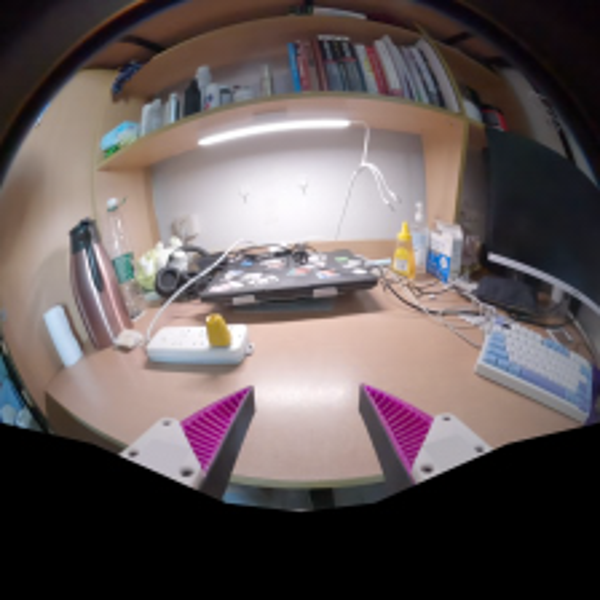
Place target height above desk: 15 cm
In three-dimensional space, how far apart are the counter seen at (x=295, y=370) and the laptop seen at (x=282, y=277)?
Answer: 9.0 inches
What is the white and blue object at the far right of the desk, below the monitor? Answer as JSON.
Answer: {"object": "keyboard"}
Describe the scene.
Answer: A cluttered desk sits under a shelf of books and bottles, lit by a bright tube light. On it are a sticker-covered laptop, cables, bottles and other items, with a dark monitor on the right. Two gripper fingers with magenta ridged pads reach in from the bottom.
How far does the camera sit from the counter seen at (x=295, y=370)?
Answer: 12.5 inches
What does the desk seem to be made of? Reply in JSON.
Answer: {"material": "wood"}
Does the point at (x=445, y=298) appear closer to the camera than the point at (x=145, y=344) in this picture?
Answer: no
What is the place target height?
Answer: The place target height is 15 cm above the desk.
is the white power strip seen at (x=199, y=346) closer than 30 inches to the camera
Answer: yes
